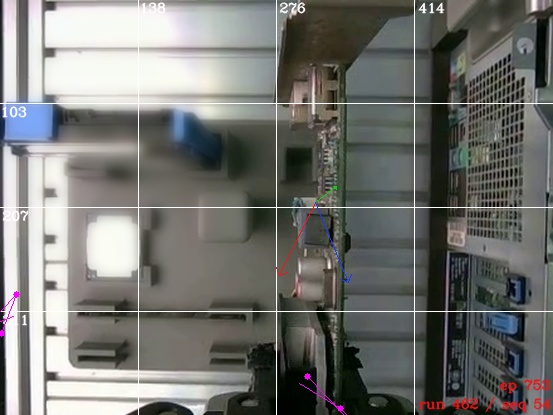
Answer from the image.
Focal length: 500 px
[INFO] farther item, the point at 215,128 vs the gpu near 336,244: the point at 215,128
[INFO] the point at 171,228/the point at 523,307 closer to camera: the point at 523,307
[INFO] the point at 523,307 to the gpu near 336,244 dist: 18.0 cm
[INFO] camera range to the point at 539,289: 25.2 cm
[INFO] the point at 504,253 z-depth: 29.5 cm
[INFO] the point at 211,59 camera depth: 42.2 cm
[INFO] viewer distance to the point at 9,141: 26.5 cm
